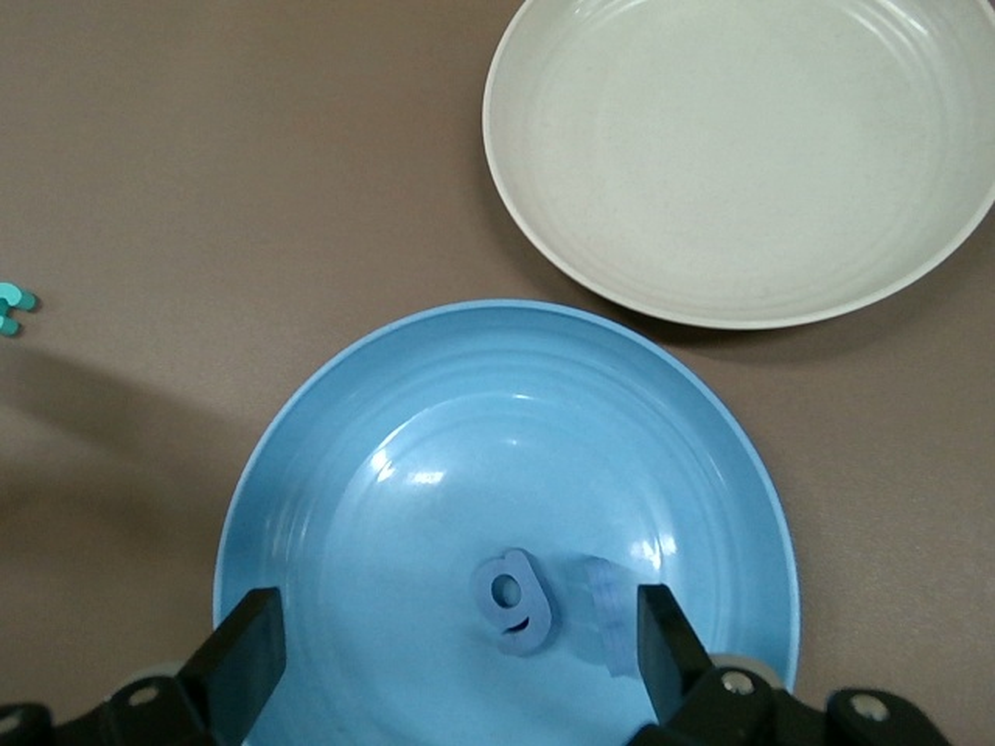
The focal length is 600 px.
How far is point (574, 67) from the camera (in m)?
0.274
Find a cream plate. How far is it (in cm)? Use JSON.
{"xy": [731, 140], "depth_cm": 25.5}
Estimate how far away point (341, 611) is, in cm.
22.7
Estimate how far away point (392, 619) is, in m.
0.224
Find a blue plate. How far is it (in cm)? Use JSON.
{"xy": [311, 467], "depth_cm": 23.3}
